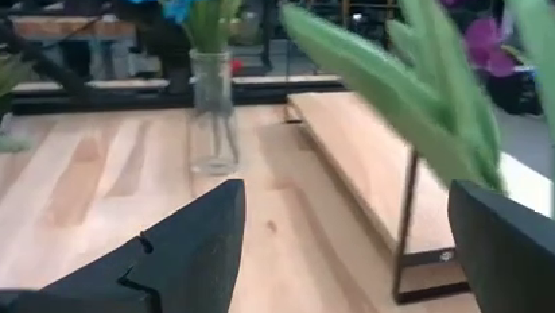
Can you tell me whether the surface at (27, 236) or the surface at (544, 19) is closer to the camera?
the surface at (544, 19)

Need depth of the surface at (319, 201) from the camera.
approx. 47.0 centimetres

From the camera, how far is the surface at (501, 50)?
approx. 26.0 centimetres

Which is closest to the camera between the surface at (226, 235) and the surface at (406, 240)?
the surface at (226, 235)

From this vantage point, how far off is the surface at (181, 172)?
approx. 53.4 centimetres

